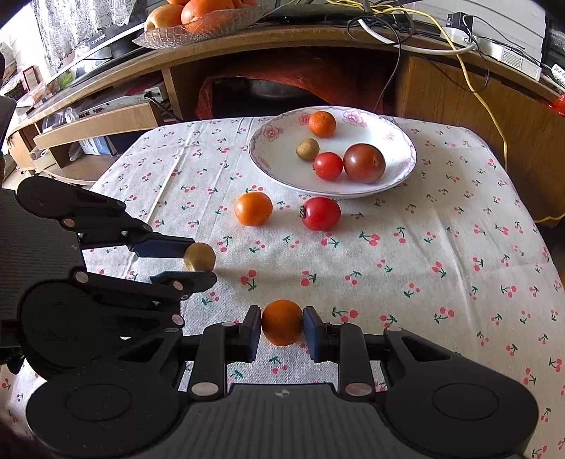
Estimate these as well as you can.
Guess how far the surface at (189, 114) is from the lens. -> Along the camera's viewing axis, the surface at (189, 114) is 17.5 inches out.
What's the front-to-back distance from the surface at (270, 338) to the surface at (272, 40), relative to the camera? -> In this image, the surface at (272, 40) is behind the surface at (270, 338) by roughly 5.8 inches.
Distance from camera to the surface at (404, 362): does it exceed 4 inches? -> no
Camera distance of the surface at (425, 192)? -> The distance between the lens and the surface at (425, 192) is 9.8 inches.
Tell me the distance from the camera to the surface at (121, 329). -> The camera depth at the surface at (121, 329) is 3.8 inches.
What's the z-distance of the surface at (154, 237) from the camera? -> From the viewpoint of this photo, the surface at (154, 237) is 6.5 inches away.
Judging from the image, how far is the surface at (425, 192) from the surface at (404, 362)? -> As the crow flies, the surface at (425, 192) to the surface at (404, 362) is 9.4 inches.
